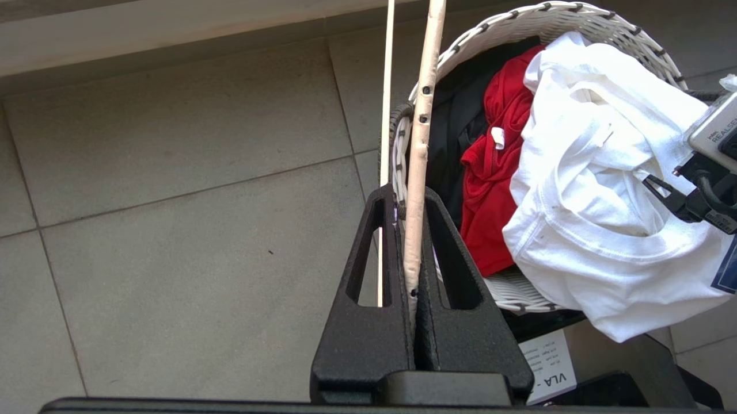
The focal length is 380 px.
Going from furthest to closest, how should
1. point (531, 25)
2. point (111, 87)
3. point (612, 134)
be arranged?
point (111, 87)
point (531, 25)
point (612, 134)

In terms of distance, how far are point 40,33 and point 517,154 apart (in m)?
0.639

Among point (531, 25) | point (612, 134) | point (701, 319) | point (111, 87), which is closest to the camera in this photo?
point (612, 134)

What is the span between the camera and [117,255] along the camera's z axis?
691 millimetres

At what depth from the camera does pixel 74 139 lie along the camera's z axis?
674 millimetres

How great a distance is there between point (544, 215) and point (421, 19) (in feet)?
1.747

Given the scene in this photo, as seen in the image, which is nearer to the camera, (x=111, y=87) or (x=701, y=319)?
(x=111, y=87)

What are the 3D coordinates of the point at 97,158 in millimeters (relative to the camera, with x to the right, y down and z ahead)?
(-496, -92, 680)

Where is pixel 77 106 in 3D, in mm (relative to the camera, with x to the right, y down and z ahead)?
(-525, -185, 670)

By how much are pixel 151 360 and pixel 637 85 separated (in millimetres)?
856

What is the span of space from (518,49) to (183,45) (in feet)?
1.732

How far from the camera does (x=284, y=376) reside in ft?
2.416

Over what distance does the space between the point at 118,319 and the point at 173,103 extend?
41.6 cm

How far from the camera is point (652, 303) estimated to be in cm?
37.7

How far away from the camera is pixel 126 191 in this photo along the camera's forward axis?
689mm

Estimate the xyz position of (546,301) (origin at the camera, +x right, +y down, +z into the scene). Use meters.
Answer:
(0.211, 0.110, 0.449)

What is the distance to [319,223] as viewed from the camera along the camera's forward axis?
0.735m

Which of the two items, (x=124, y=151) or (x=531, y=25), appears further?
(x=124, y=151)

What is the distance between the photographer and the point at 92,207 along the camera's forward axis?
68.3 centimetres

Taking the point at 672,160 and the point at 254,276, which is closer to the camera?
the point at 672,160

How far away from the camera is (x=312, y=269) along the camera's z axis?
73.7 centimetres

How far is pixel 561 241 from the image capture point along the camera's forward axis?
14.86 inches

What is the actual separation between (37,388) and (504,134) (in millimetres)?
901
